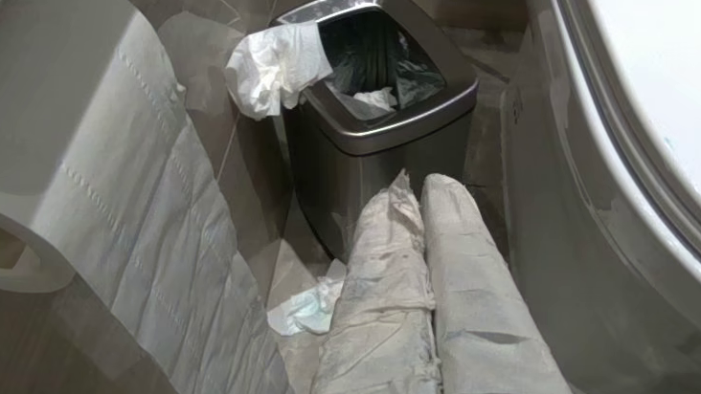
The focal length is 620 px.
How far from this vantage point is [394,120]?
664 mm

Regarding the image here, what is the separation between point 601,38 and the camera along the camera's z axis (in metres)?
0.466

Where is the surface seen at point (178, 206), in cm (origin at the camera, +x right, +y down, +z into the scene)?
(-8.0, 0.4, 29.2)

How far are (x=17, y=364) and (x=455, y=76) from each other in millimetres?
523

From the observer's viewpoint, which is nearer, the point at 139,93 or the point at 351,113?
the point at 139,93

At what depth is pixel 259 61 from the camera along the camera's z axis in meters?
0.683

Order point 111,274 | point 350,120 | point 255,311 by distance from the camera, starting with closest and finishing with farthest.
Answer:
point 111,274 → point 255,311 → point 350,120

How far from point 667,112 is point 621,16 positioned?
0.094 m

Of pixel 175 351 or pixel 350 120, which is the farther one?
pixel 350 120

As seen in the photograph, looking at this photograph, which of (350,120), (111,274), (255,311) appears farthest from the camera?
(350,120)

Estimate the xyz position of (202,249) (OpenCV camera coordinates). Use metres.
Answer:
(-0.078, 0.028, 0.329)

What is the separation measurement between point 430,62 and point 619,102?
0.312m

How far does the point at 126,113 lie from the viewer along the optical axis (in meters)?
0.240

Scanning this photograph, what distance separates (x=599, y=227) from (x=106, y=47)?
384mm

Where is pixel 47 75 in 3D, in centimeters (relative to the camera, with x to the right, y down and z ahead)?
(-10.5, -4.2, 21.9)

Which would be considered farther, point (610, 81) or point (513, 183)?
point (513, 183)

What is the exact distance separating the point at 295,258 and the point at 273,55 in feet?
1.140

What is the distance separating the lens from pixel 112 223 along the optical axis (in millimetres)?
234

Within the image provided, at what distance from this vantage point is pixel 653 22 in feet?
1.503

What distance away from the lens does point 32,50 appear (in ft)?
0.727

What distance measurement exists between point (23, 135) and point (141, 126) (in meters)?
0.051

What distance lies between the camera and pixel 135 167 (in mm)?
248

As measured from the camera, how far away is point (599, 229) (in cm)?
48.1
